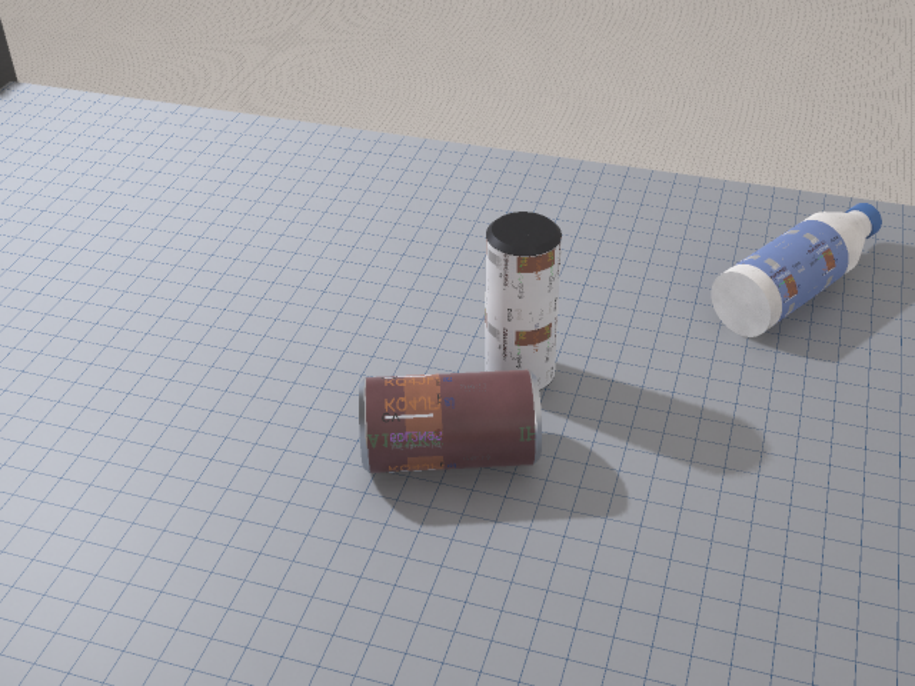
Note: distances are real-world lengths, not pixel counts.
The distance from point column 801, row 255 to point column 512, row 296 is 25.9 centimetres.
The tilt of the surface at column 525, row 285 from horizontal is 90°.
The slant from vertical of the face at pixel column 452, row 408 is 58°.
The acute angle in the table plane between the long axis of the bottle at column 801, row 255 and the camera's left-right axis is 43°.
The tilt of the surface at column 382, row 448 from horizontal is 76°.
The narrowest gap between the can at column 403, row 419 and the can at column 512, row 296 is 2.4 centimetres.
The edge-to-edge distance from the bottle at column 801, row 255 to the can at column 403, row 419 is 19.5 centimetres.
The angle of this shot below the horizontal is 39°.
